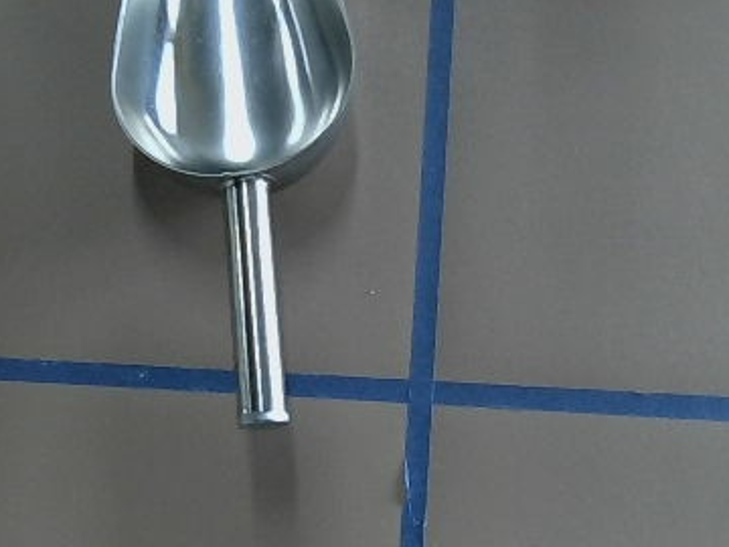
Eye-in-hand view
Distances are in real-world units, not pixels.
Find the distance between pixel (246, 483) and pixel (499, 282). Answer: 5.3 in
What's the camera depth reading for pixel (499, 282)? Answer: 15.6 in
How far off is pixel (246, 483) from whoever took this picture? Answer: 15.1 in
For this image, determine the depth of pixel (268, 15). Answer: 15.5 in
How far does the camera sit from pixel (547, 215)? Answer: 15.7 in
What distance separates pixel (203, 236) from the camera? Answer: 15.9 in
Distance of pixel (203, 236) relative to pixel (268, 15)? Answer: 3.7 in
